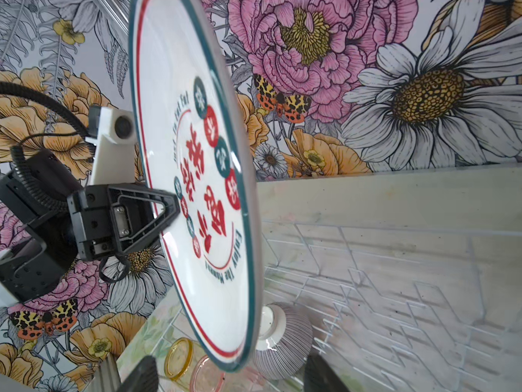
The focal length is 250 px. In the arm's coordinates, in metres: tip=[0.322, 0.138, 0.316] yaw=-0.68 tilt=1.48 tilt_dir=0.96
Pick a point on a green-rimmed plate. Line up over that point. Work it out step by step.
Green-rimmed plate: at (220, 282)
Going straight down, the gripper lands: below the picture
Offset right in the picture ≈ -0.021 m
Offset up in the picture ≈ 0.069 m
Picture right, in the arm's axes = (cos(yaw), sin(yaw)) = (cos(-0.68), sin(-0.68)) = (0.778, -0.629)
Picture up, in the arm's axes = (-sin(yaw), cos(yaw)) = (0.629, 0.778)
Move = offset right × picture right + offset up × picture up = -0.021 × (0.778, -0.629) + 0.069 × (0.629, 0.778) = (0.027, 0.067) m
Goal = tip + move = (0.322, 0.138) + (0.027, 0.067) = (0.349, 0.205) m
Length of the move = √(0.027² + 0.067²) = 0.072 m
Lined up before the move (within 0.02 m)? 0.072 ≥ 0.02, so no
